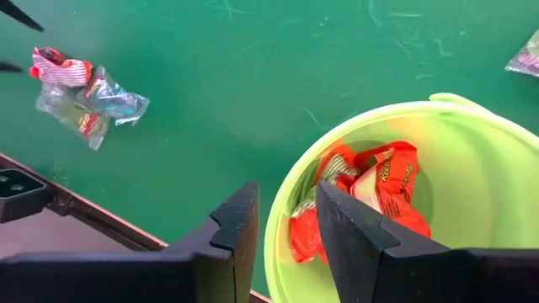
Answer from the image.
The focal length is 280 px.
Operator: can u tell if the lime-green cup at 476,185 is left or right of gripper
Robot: Right.
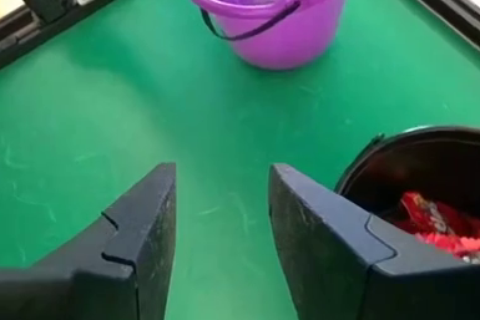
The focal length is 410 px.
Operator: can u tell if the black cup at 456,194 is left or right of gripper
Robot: Right.
